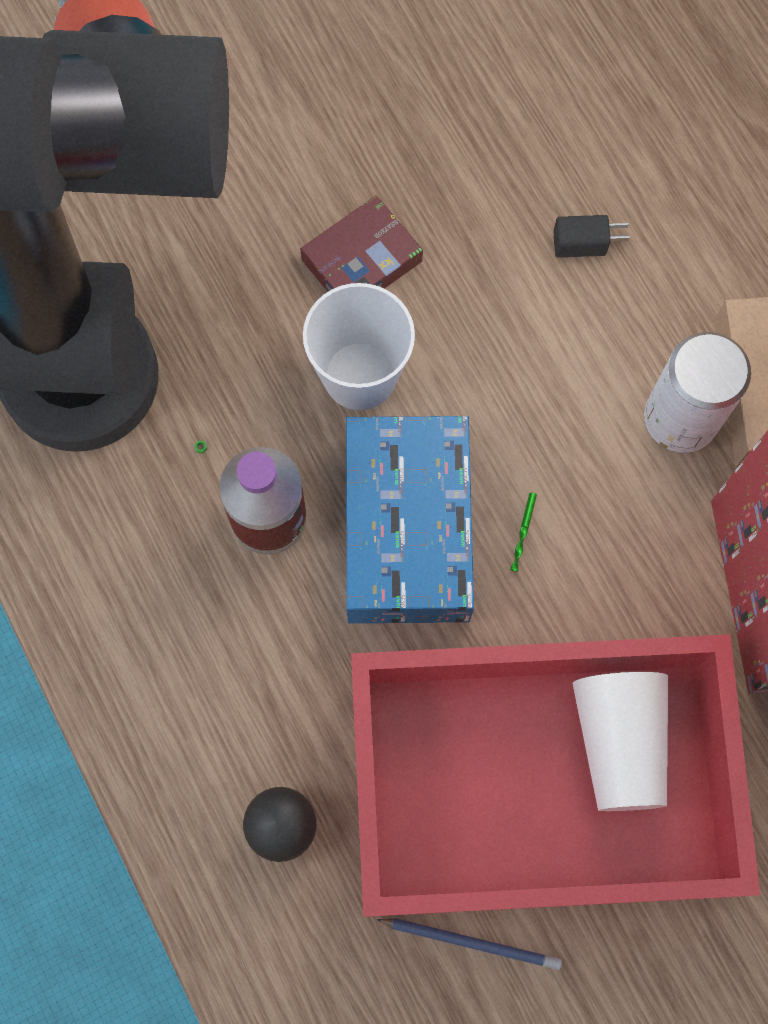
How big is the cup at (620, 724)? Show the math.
Real size ≈ 10.5 cm
Edges: (620, 673), (620, 810)
Apparent size = 810 - 673 = 137 px
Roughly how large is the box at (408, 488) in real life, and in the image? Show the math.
Real size ≈ 17.1 cm
Edges: (408, 416), (410, 622)
Apparent size = sqrt((410 - 408)^2 + (622 - 416)^2) = 206 px
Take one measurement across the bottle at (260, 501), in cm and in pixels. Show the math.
Real size ≈ 6.2 cm
Edges: (226, 513), (301, 488)
Apparent size = sqrt((301 - 226)^2 + (513 - 488)^2) = 79 px
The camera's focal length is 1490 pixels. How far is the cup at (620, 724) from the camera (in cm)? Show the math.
Depth = focal length * real size / apparent size = 1490 * 10.5 / 137 = 114.2 cm
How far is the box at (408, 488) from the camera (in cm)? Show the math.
Depth = focal length * real size / apparent size = 1490 * 17.1 / 206 = 123.7 cm
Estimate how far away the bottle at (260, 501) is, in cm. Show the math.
Depth = focal length * real size / apparent size = 1490 * 6.2 / 79 = 116.9 cm
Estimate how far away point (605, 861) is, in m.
1.201
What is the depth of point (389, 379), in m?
1.215
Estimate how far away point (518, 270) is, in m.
1.341
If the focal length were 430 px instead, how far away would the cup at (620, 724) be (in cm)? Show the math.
Depth = focal length * real size / apparent size = 430 * 10.5 / 137 = 33.0 cm
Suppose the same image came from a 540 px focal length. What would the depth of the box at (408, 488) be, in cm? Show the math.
Depth = focal length * real size / apparent size = 540 * 17.1 / 206 = 44.8 cm
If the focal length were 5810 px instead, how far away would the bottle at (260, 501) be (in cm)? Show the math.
Depth = focal length * real size / apparent size = 5810 * 6.2 / 79 = 456.0 cm
